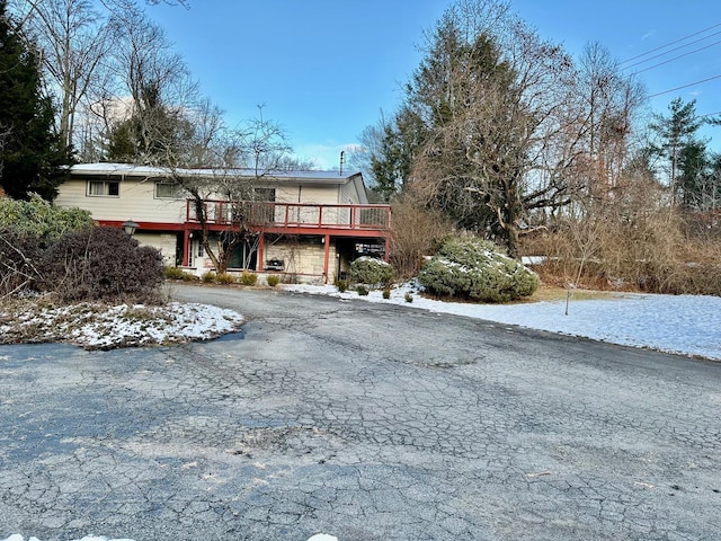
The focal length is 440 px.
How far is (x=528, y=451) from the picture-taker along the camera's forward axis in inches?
128

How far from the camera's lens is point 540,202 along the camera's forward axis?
691 inches

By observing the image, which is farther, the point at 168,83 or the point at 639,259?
the point at 168,83

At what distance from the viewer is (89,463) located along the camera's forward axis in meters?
2.77

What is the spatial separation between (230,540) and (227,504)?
311 mm

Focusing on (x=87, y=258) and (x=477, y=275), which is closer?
(x=87, y=258)

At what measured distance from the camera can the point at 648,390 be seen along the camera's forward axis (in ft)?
16.9

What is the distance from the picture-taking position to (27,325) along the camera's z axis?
6.39m

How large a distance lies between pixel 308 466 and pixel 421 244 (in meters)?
13.6

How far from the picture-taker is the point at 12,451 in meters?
2.89

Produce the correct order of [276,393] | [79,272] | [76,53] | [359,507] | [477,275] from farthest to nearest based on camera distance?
[76,53] > [477,275] > [79,272] > [276,393] > [359,507]

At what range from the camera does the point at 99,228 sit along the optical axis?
337 inches

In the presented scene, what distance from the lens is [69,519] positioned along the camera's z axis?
7.18 ft

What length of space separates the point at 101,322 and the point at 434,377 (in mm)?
4970

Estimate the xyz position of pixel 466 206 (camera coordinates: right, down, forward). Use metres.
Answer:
(4.61, -2.75, 19.11)

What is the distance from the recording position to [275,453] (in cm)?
301

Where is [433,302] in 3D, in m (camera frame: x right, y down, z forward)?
(2.14, 0.95, 13.01)

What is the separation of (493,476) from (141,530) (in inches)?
80.1

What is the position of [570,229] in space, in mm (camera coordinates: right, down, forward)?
(8610, -1685, 18094)

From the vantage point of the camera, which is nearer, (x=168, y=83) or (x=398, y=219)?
(x=398, y=219)

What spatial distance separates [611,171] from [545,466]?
17.0 m

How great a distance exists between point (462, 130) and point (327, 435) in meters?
15.2

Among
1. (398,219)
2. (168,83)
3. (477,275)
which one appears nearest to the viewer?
(477,275)
